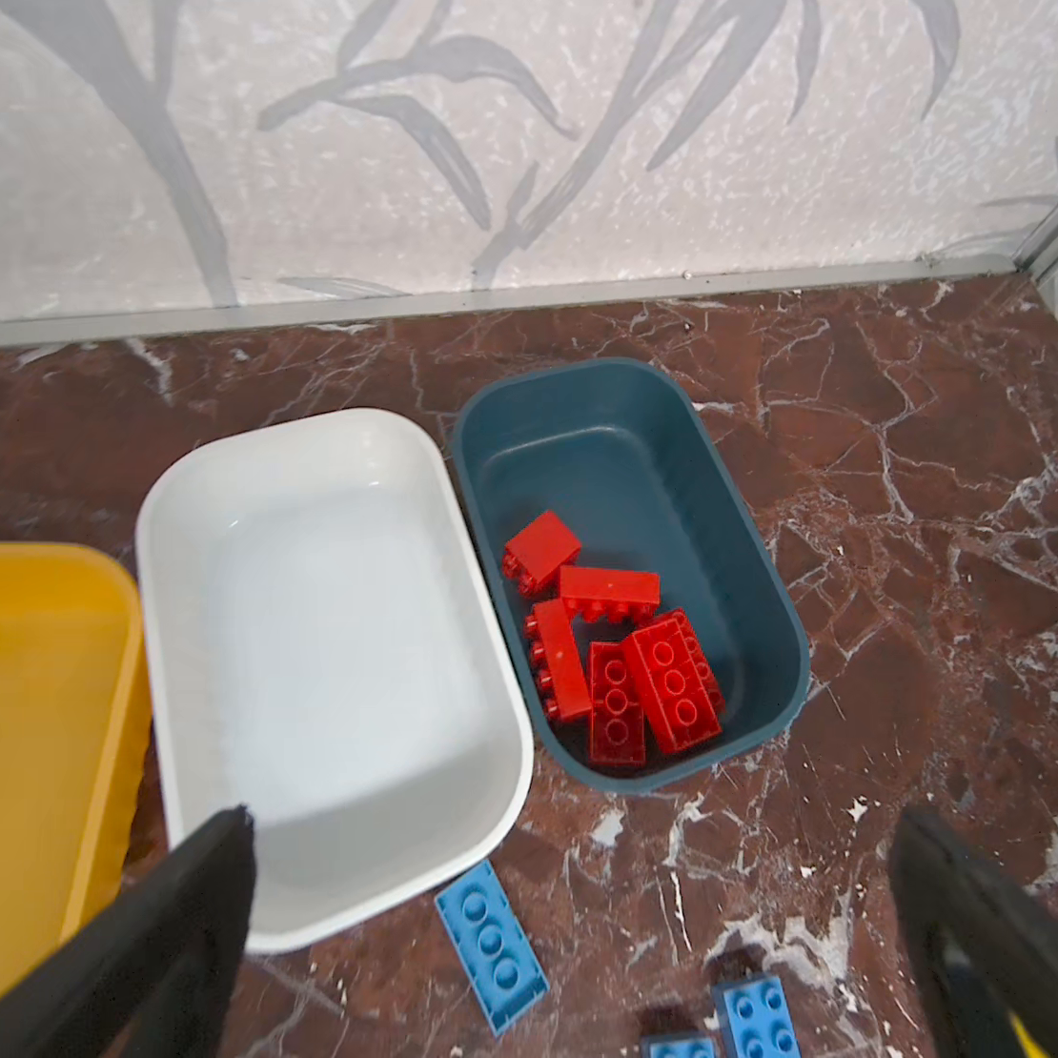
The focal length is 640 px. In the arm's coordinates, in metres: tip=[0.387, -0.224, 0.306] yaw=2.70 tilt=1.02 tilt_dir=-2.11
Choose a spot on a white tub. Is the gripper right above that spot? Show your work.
White tub: at (328, 659)
Going straight down, the gripper lands at: (472, 890)
Error right in the image ~ -0.092 m
Error up in the image ~ 0.111 m
Image right, in the arm's axes = (cos(yaw), sin(yaw)) = (cos(2.70), sin(2.70)) = (-0.904, 0.427)
Image up, in the arm's axes = (-sin(yaw), cos(yaw)) = (-0.427, -0.904)
Move = error right * image right + error up * image up = -0.092 * (-0.904, 0.427) + 0.111 * (-0.427, -0.904) = (0.036, -0.140) m
New position = tip + move = (0.387, -0.224) + (0.036, -0.140) = (0.423, -0.364) m
Distance to move = sqrt(0.036**2 + (-0.140)**2) = 0.145 m
Lined up (within 0.02 m)? 0.145 >= 0.02, so no
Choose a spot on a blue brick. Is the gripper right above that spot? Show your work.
Blue brick: at (474, 905)
Going straight down, the gripper lands at: (472, 890)
Error right in the image ~ 0.002 m
Error up in the image ~ -0.006 m
Image right, in the arm's axes = (cos(yaw), sin(yaw)) = (cos(2.70), sin(2.70)) = (-0.904, 0.427)
Image up, in the arm's axes = (-sin(yaw), cos(yaw)) = (-0.427, -0.904)
Move = error right * image right + error up * image up = 0.002 * (-0.904, 0.427) + (-0.006) * (-0.427, -0.904) = (0.001, 0.006) m
New position = tip + move = (0.387, -0.224) + (0.001, 0.006) = (0.388, -0.218) m
Distance to move = sqrt(0.001**2 + 0.006**2) = 0.006 m
Lined up (within 0.02 m)? 0.006 < 0.02, so yes
